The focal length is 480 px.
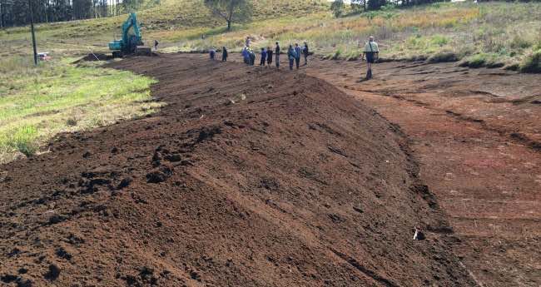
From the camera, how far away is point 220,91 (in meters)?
15.8

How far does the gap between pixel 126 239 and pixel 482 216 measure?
5.10 meters

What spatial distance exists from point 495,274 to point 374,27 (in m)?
37.2

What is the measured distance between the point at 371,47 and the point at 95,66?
22.2m

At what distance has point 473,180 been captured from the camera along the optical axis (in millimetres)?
8391

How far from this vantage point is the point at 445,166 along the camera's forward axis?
9.20m

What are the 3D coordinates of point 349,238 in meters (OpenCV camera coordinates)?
(0.90, 1.09, 5.55)

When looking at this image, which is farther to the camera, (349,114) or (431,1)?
(431,1)

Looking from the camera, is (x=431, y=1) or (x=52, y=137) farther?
(x=431, y=1)

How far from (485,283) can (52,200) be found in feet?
16.2

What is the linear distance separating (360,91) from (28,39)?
64.7 m

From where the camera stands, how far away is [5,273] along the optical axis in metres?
3.71

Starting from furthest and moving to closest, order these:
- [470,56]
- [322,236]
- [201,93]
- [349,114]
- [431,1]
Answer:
[431,1] > [470,56] > [201,93] > [349,114] > [322,236]

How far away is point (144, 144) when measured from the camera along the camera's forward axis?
27.8 feet

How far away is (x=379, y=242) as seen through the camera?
5734 millimetres

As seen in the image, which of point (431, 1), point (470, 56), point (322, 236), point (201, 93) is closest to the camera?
point (322, 236)

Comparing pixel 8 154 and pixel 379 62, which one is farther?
pixel 379 62

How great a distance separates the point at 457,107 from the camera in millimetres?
13992

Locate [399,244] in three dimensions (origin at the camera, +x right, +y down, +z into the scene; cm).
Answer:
(156, 122, 583)

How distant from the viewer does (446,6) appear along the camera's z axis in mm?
55594

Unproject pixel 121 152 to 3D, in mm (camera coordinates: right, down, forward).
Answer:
(-2450, 151, 7969)

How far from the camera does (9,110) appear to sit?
17.0m

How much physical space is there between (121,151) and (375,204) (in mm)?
4257
